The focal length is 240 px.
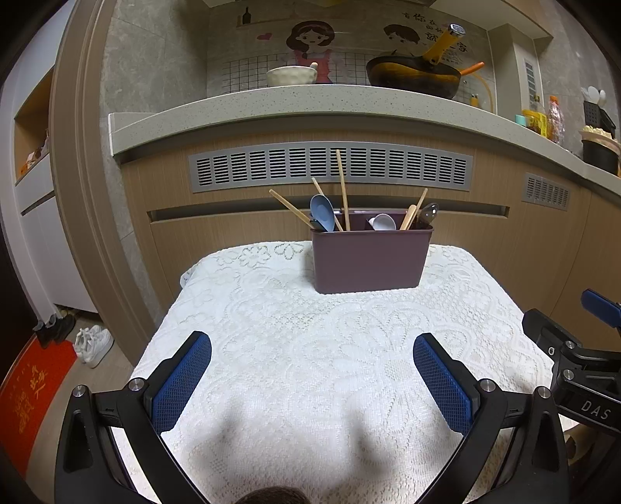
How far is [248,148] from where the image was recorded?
0.400 m

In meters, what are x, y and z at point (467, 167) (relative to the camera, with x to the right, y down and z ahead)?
(0.333, -0.203, 0.401)

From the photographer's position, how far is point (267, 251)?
47.5 cm

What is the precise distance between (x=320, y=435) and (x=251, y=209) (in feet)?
1.377

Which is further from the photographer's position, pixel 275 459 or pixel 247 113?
pixel 247 113

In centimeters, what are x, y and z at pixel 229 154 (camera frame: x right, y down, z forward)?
(-15.7, -20.6, 40.4)

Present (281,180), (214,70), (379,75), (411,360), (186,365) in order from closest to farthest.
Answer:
(186,365) < (411,360) < (281,180) < (379,75) < (214,70)

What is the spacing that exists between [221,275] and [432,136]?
0.490m

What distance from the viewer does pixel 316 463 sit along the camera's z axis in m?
0.153

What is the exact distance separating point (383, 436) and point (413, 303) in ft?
0.694

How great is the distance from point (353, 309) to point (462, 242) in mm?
352

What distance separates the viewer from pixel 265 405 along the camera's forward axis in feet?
0.682

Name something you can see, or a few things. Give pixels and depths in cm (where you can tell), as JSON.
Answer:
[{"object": "white spoon", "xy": [382, 223], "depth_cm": 35.5}, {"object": "white lace cloth", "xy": [310, 349]}, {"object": "red mat", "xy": [27, 384]}, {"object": "black wok", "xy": [411, 75], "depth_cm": 44.5}, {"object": "stone counter", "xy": [310, 100], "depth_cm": 33.9}, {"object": "blue spoon", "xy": [323, 211], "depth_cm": 37.7}]

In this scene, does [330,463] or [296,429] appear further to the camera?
[296,429]

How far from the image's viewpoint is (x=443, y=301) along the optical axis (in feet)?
1.096

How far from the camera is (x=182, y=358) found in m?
0.080

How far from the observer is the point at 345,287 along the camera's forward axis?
0.365 meters

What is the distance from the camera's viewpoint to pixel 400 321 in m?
0.305
